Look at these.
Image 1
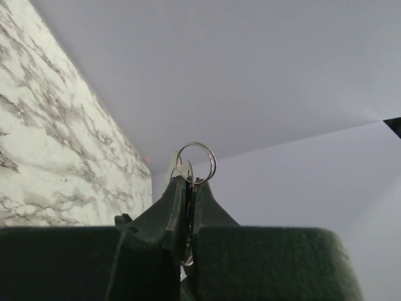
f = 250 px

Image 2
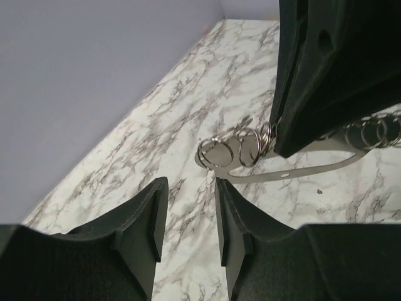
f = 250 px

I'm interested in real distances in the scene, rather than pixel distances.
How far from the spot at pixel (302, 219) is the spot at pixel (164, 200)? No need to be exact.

32 centimeters

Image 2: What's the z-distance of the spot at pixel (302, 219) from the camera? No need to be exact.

39 centimeters or so.

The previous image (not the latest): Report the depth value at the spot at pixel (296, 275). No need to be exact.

About 3 centimeters.

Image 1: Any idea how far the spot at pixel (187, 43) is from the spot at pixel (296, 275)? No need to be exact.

About 63 centimeters apart.

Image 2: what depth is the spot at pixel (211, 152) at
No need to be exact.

Somewhere near 16 centimeters.

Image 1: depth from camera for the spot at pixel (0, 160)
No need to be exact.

Estimated at 33 centimeters.

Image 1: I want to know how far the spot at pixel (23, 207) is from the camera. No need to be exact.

It's about 35 centimeters away.

